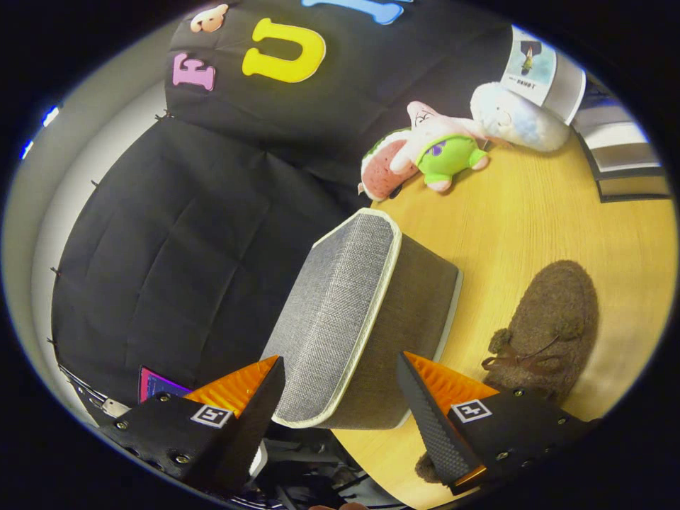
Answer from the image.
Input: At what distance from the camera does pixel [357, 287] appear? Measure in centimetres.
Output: Roughly 21.0 cm from the viewpoint.
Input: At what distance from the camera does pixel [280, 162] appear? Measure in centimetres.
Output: Roughly 105.7 cm from the viewpoint.
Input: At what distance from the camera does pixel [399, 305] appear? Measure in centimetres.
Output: Roughly 23.2 cm from the viewpoint.
